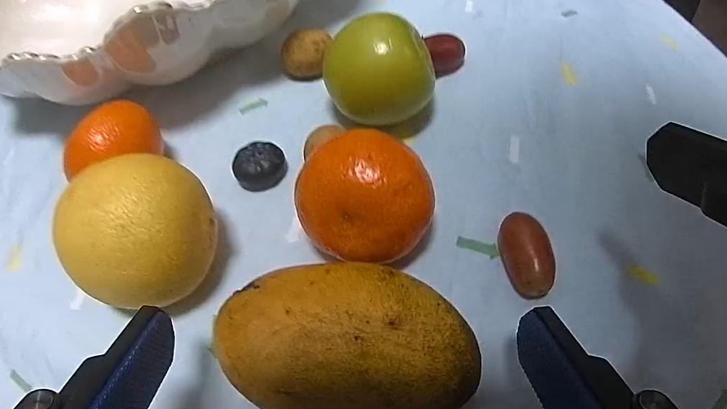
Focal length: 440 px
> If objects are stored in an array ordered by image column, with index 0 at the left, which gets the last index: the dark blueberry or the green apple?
the green apple
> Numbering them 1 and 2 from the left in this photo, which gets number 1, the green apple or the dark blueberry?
the dark blueberry
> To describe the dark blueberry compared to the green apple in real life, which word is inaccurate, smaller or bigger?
bigger
